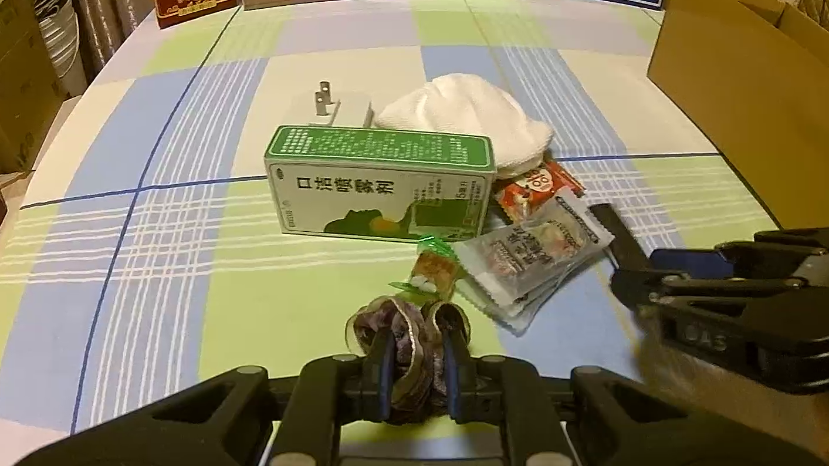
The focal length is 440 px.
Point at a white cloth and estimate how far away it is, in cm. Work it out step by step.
Pixel: (457, 103)
Endpoints: (409, 93), (545, 150)
Apparent span = √((545 - 409)² + (150 - 93)²) = 147 px
Real span ≈ 9.2 cm
Distance = focal length × real span / apparent span = 440 × 9.2 / 147 = 27.5 cm
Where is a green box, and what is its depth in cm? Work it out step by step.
Pixel: (337, 182)
Endpoints: (268, 177), (490, 191)
Apparent span = √((490 - 268)² + (191 - 177)²) = 222 px
Real span ≈ 11.2 cm
Distance = focal length × real span / apparent span = 440 × 11.2 / 222 = 22.2 cm
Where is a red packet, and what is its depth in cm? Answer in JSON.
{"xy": [522, 195], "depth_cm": 25.3}
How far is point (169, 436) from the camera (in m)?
0.060
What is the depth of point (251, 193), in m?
0.262
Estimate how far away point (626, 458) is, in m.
0.057
